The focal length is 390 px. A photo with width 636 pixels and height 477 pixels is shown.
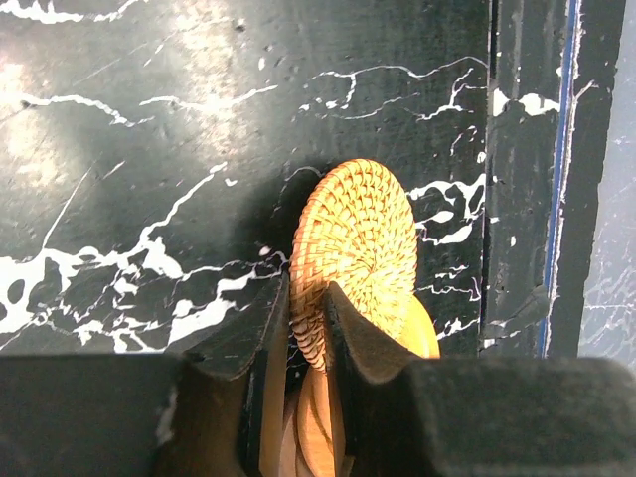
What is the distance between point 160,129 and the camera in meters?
0.147

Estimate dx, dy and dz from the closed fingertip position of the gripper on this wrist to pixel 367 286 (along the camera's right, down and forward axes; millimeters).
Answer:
(27, 1, 23)

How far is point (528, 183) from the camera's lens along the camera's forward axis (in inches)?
10.15

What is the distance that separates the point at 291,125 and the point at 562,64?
19.4 cm

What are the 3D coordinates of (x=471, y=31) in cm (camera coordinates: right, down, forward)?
(8.5, -11.1, 20.4)

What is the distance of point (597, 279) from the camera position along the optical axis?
0.332m

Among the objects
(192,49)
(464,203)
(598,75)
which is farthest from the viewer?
(598,75)

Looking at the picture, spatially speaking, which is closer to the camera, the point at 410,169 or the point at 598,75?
the point at 410,169

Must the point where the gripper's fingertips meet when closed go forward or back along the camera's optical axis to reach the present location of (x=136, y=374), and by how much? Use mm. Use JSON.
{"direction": "back", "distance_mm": 117}

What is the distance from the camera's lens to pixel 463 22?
200mm

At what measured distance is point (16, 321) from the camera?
0.459 feet

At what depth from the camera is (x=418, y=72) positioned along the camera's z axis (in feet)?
0.639

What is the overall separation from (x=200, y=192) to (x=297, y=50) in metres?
0.072

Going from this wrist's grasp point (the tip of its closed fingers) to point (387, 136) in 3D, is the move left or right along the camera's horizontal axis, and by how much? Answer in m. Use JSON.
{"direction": "right", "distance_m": 0.040}

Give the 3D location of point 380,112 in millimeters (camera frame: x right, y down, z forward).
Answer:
(34, -63, 190)

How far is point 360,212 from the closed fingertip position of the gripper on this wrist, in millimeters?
41

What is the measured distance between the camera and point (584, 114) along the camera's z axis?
266 mm

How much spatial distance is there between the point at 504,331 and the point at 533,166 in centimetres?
12.1

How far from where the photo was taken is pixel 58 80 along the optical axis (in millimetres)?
129

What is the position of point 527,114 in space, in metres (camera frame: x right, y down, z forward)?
(0.135, -0.079, 0.241)

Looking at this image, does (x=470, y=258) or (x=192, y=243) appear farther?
(x=470, y=258)

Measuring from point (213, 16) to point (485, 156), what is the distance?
16.9 centimetres

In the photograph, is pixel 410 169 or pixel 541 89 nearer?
pixel 410 169

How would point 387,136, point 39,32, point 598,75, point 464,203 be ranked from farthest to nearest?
point 598,75, point 464,203, point 387,136, point 39,32

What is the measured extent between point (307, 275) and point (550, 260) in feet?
0.772

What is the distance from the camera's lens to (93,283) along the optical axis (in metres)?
0.149

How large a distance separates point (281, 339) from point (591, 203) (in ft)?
1.016
